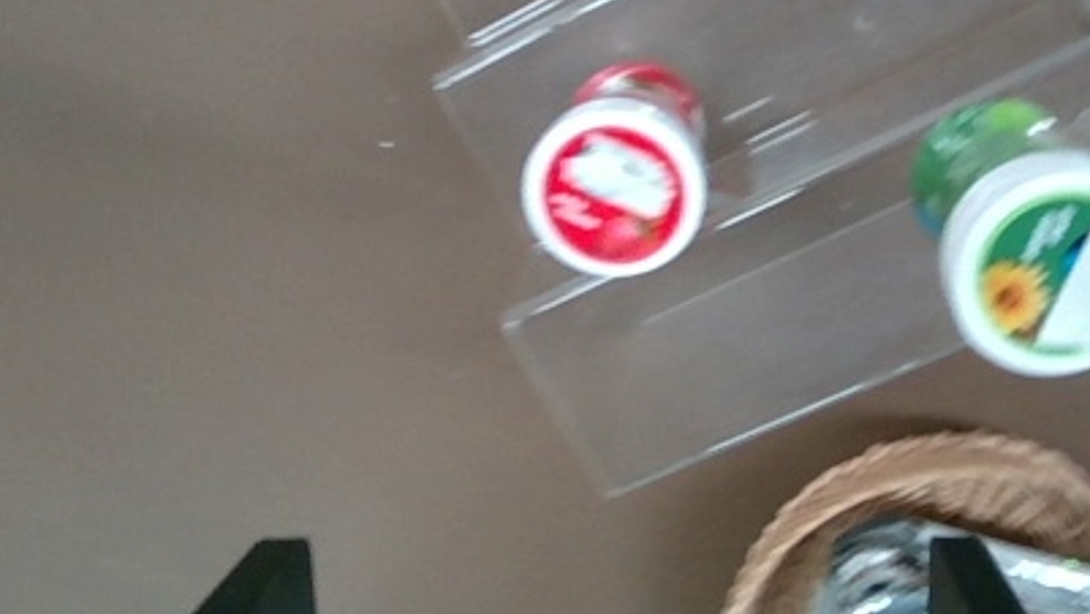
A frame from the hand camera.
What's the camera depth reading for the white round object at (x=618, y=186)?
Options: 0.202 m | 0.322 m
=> 0.322 m
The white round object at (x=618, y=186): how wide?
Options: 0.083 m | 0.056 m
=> 0.056 m
